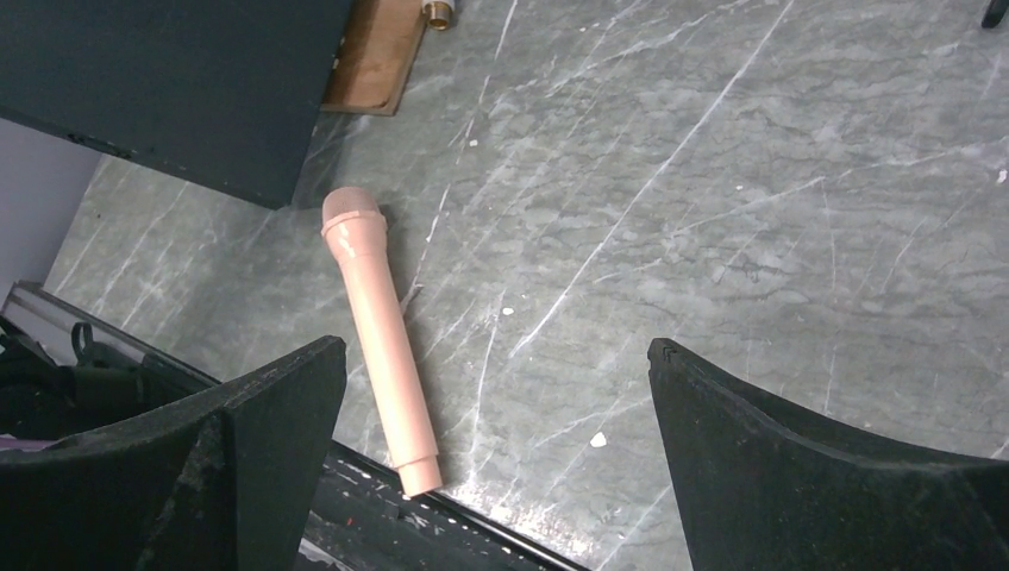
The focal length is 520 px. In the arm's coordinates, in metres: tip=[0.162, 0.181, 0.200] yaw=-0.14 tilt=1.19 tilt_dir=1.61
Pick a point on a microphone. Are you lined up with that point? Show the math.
Microphone: at (351, 217)
Going straight down, the gripper lands at: (629, 393)
Error right in the image ≈ -0.188 m
Error up in the image ≈ 0.129 m
Image right, in the arm's axes = (cos(yaw), sin(yaw)) = (cos(-0.14), sin(-0.14)) = (0.990, -0.140)
Image up, in the arm's axes = (-sin(yaw), cos(yaw)) = (0.140, 0.990)
Move = error right × image right + error up × image up = -0.188 × (0.990, -0.140) + 0.129 × (0.140, 0.990) = (-0.168, 0.154) m
New position = tip + move = (0.162, 0.181) + (-0.168, 0.154) = (-0.006, 0.335) m
Distance to move = √((-0.168)² + 0.154²) = 0.228 m
Lined up (within 0.02 m)? 0.228 ≥ 0.02, so no
